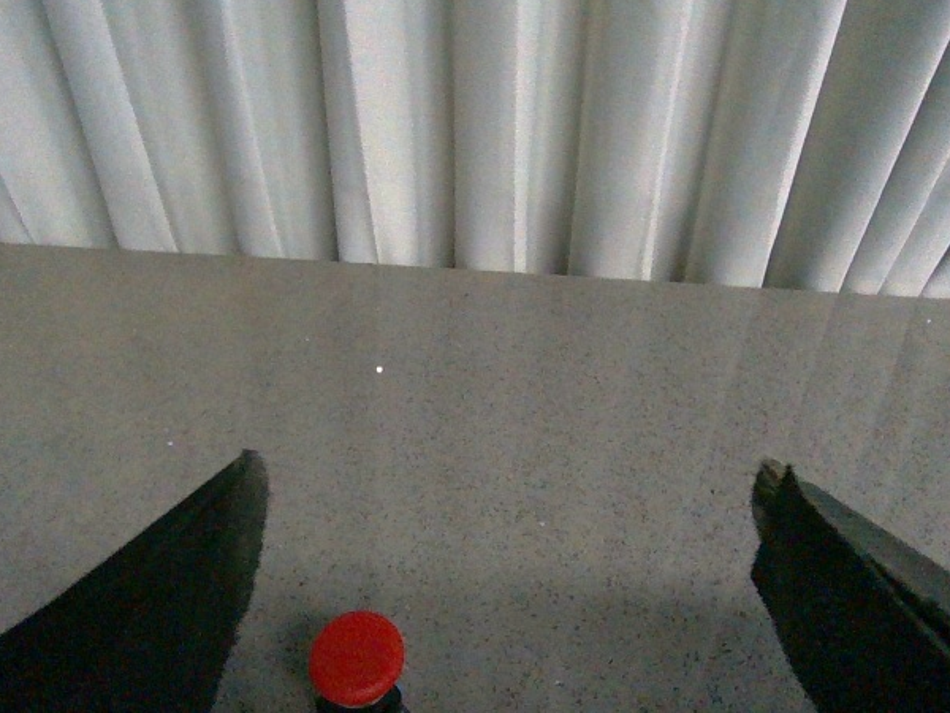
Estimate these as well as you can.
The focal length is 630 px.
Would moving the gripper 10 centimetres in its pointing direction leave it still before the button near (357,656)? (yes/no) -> no
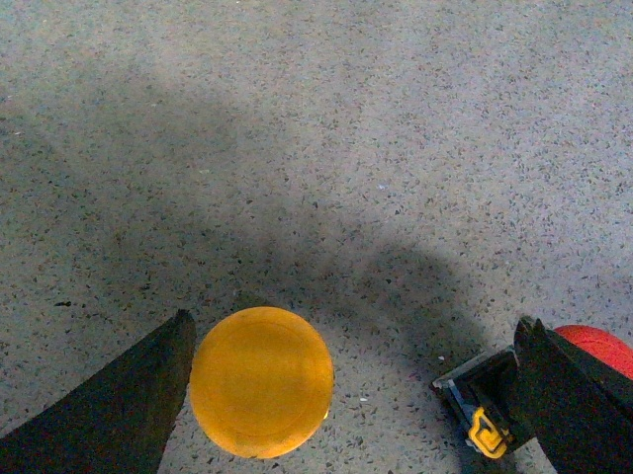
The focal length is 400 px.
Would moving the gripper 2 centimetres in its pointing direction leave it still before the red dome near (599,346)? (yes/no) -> no
